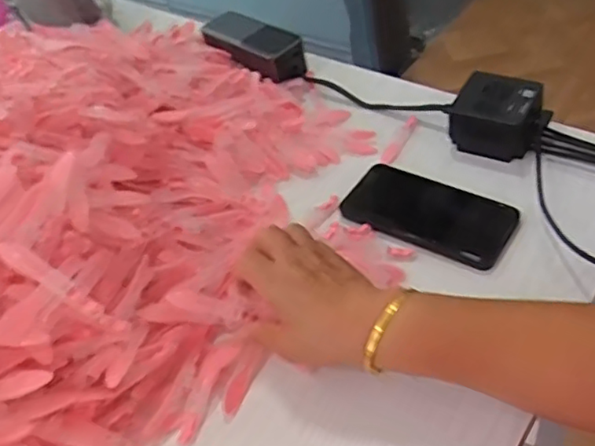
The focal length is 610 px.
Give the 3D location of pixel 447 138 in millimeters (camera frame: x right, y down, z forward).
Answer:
(157, -89, 626)

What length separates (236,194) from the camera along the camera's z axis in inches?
24.05

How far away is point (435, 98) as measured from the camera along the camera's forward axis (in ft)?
2.225

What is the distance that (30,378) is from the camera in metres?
0.422

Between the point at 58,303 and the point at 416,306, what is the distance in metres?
0.236

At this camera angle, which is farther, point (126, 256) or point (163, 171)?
point (163, 171)

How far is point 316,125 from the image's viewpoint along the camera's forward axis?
679 mm

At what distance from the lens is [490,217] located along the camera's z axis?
1.749 feet

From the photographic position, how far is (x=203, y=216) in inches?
23.17

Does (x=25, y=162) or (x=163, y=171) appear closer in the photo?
(x=25, y=162)

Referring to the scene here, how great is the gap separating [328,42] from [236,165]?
1686 mm

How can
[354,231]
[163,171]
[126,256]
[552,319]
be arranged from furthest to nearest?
[163,171]
[354,231]
[126,256]
[552,319]

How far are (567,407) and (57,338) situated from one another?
1.160 ft

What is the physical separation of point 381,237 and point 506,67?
2.463 metres

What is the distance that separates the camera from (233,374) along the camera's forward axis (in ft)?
1.578

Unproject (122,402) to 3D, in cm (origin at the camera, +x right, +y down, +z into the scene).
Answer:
(-12.4, 13.1, 46.4)

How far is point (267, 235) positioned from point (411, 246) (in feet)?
0.454

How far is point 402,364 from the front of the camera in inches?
15.83

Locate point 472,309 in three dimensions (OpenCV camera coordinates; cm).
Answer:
(12.0, 5.9, 40.1)

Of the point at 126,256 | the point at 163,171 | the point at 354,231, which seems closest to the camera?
the point at 126,256

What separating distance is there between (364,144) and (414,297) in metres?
0.277

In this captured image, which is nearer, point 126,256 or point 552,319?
point 552,319

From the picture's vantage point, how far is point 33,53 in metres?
0.671
